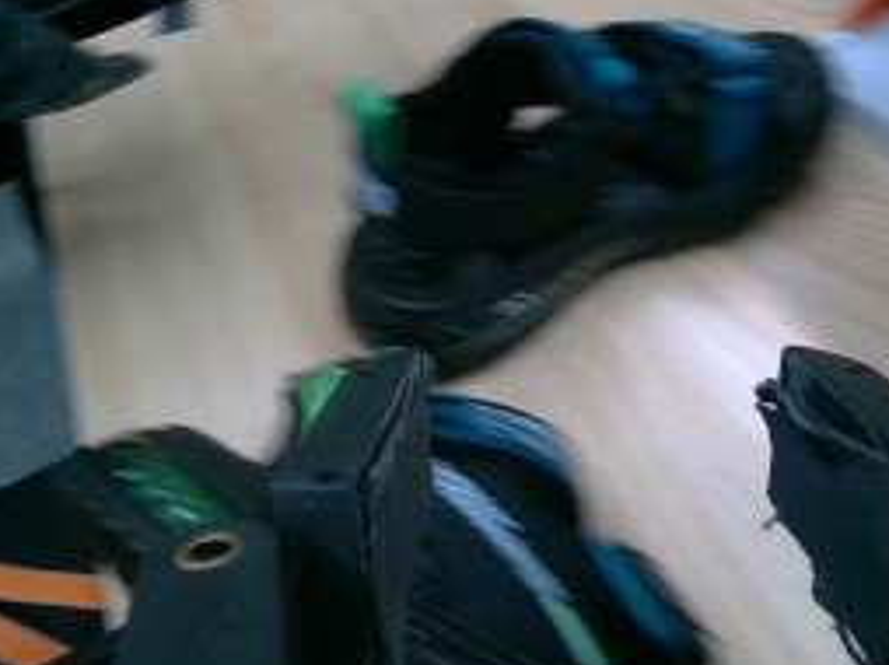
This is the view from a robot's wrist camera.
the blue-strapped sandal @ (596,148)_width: 8 centimeters
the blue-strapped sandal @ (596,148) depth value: 22 centimeters
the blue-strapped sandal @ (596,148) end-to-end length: 18 centimeters
